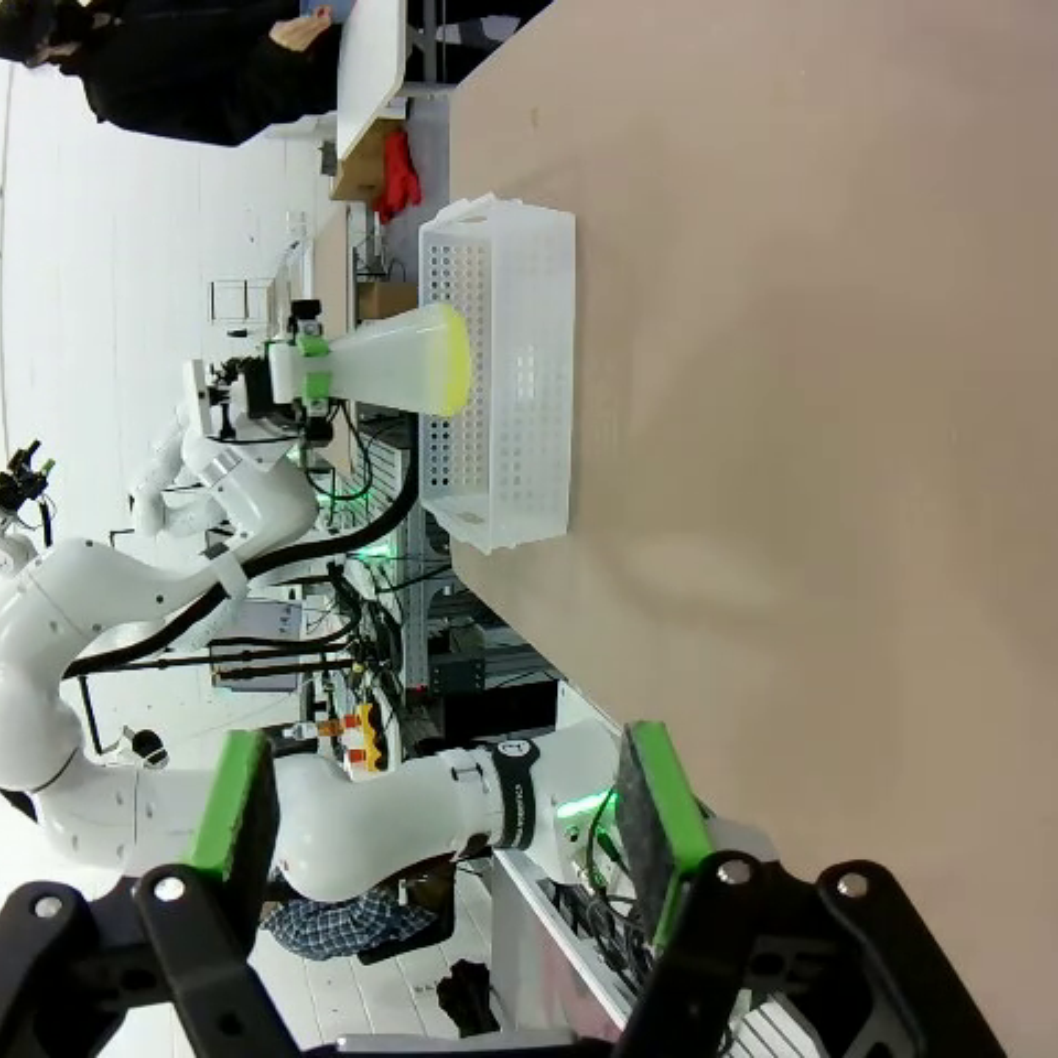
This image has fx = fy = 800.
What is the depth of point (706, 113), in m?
0.416
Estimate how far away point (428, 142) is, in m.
3.526
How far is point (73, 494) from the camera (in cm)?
420.6
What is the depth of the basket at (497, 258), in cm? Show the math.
Physical size ≈ 27.4 cm
Edge pixels: (498, 199), (498, 547)
Size in pixels = 547 - 199 = 348 px
Depth = focal length × physical size / size in pixels = 800 × 27.4 / 348 = 63.0 cm
